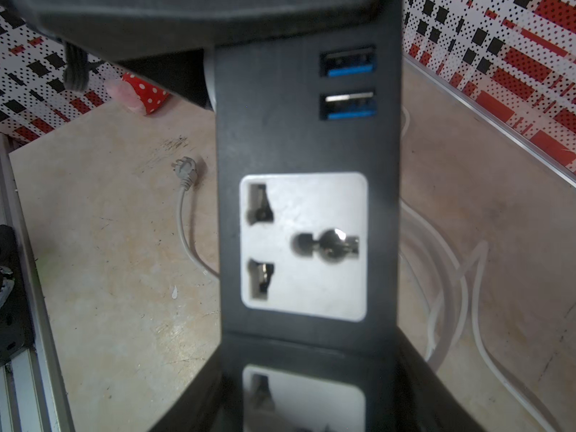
Need the farther of the point at (561, 141) and the point at (491, 325) from the camera.
a) the point at (491, 325)
b) the point at (561, 141)
-> b) the point at (561, 141)
I wonder if the point at (160, 188) is further away from the camera than the point at (268, 183).
a) Yes
b) No
-> a) Yes
Which of the point at (167, 192) or the point at (456, 273) is the shorter distance from the camera?
a) the point at (456, 273)
b) the point at (167, 192)
-> a) the point at (456, 273)
What's the z-distance of the point at (115, 202) from the camera?
a) 7.8in
b) 80.9in
c) 37.0in
d) 16.9in
-> d) 16.9in
Any idea how far the point at (167, 192) is from the point at (456, 273)?
a) 35.5in
b) 9.0in
c) 17.9in
d) 70.5in
-> c) 17.9in
